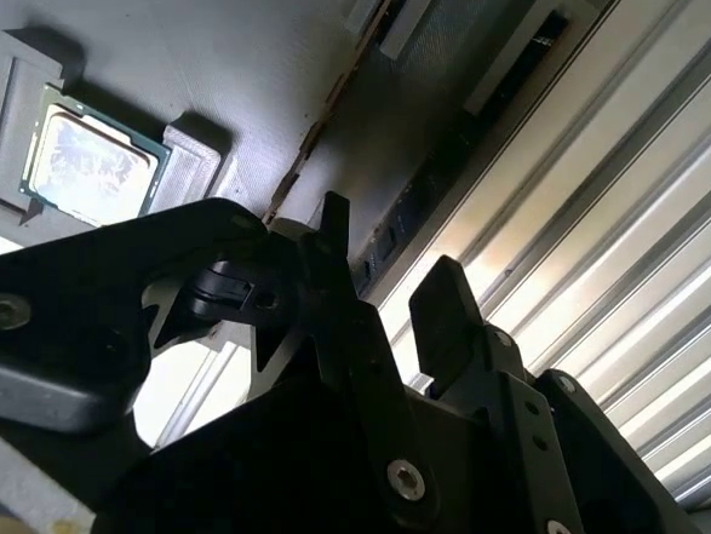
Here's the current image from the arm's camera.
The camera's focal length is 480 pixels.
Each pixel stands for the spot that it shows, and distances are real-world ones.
direct distance the spot at (x=338, y=34)–the spot at (x=149, y=263):
0.088 m
camera proximity the spot at (x=95, y=309) vs the spot at (x=614, y=287):
the spot at (x=95, y=309)
the spot at (x=338, y=34) vs the spot at (x=149, y=263) farther:
the spot at (x=338, y=34)
lens-to-spot at (x=402, y=437) distance:
0.070 m
3D dist the spot at (x=95, y=309) to the spot at (x=165, y=250):
0.021 m
the spot at (x=165, y=250) camera distance:
0.090 m
estimated depth of the spot at (x=42, y=326):
0.066 m
